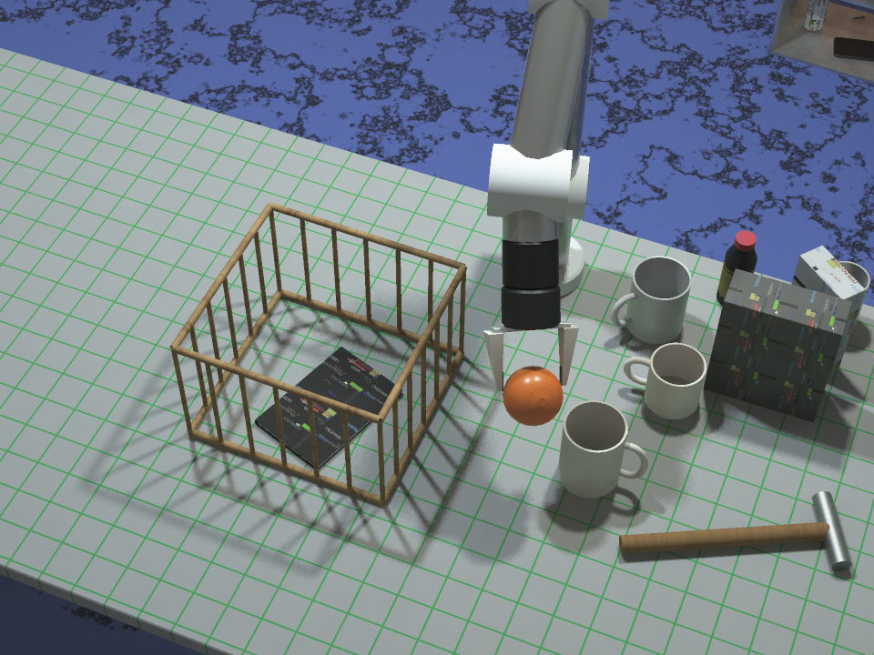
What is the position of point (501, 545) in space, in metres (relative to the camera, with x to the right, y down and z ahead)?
(0.087, 0.294, 2.062)

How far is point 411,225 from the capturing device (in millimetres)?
2437

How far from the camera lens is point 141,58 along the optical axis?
3.921 metres

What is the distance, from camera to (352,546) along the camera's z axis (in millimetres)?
2060

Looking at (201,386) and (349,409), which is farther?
(201,386)

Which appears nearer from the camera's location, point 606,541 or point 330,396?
point 606,541

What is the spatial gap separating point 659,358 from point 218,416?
63.2 centimetres

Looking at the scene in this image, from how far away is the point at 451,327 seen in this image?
2.145 m

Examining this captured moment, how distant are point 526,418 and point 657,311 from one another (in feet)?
1.182

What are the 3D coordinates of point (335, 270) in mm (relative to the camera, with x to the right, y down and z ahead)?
(-148, -83, 2235)

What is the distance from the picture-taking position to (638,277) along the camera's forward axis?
2.276m

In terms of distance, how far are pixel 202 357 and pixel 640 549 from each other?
2.083 feet

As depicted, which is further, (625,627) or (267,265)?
(267,265)

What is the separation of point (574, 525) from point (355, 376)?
393mm

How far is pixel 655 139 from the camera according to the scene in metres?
3.745

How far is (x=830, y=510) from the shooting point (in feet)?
6.790

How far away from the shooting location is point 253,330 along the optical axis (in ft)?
7.483
